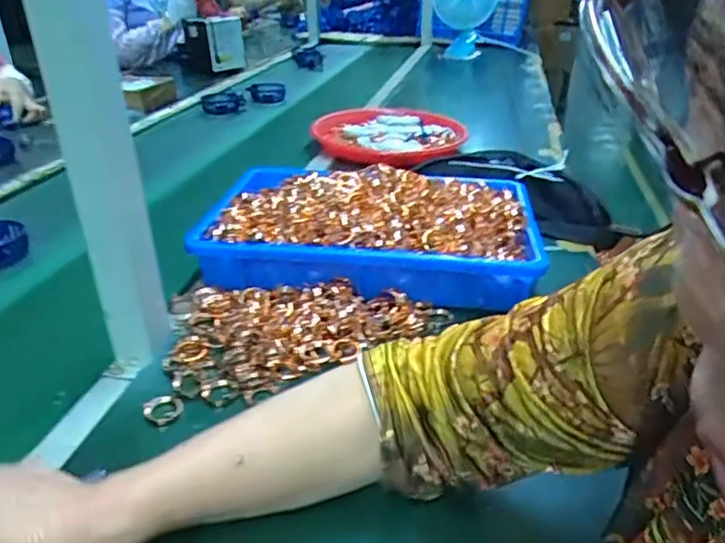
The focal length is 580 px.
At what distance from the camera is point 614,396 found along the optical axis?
0.880ft

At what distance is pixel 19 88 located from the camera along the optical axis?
3.679 ft

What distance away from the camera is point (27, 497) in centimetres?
32.4

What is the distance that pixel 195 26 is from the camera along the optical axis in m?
1.591

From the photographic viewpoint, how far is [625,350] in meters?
0.254

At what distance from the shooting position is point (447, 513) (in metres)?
0.378

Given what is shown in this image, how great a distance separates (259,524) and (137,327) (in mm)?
275

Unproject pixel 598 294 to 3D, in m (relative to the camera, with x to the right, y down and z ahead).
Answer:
(0.110, 0.011, 0.274)

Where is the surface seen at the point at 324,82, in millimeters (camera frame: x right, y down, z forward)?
(-108, -532, 1648)

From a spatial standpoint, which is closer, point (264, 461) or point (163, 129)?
point (264, 461)

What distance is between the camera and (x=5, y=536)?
1.006 ft

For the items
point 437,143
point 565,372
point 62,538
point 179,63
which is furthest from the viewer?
point 179,63

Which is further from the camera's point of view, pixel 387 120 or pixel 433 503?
pixel 387 120

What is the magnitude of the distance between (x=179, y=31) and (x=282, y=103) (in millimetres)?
478

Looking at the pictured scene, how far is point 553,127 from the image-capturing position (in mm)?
1206

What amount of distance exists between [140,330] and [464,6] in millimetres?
1730

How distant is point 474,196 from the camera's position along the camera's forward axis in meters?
0.668

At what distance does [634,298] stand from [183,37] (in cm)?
167.5

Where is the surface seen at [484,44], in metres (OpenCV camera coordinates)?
(0.462, -0.858, 2.215)

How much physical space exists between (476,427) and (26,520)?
0.247m

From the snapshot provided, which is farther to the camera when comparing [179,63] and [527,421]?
[179,63]

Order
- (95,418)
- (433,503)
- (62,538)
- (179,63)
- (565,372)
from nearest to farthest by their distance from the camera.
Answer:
(565,372) → (62,538) → (433,503) → (95,418) → (179,63)

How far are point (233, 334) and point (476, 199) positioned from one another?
0.313 metres
